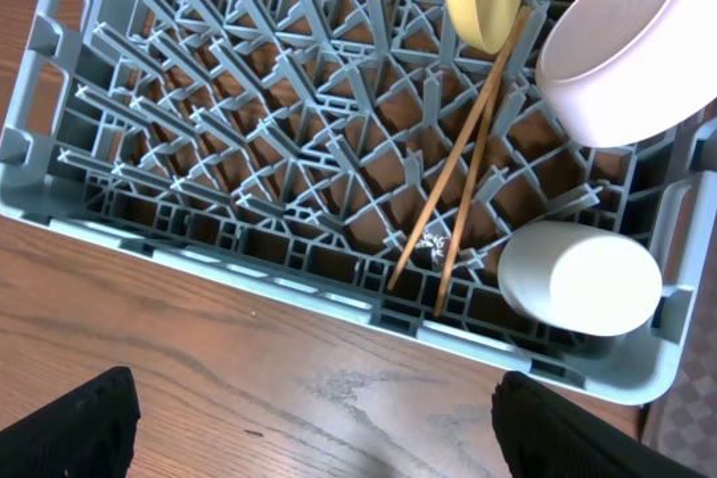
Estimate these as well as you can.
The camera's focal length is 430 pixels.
Question: Determine if the end effector, advanced 10 centimetres along its pointing direction, would still be short of the rack @ 154,227.
Answer: Yes.

Question: Which way, and how far, should the hand shift sideways to be centered on the rack @ 154,227 (cm)? Roughly is fine. Count right as positive.
Answer: -15

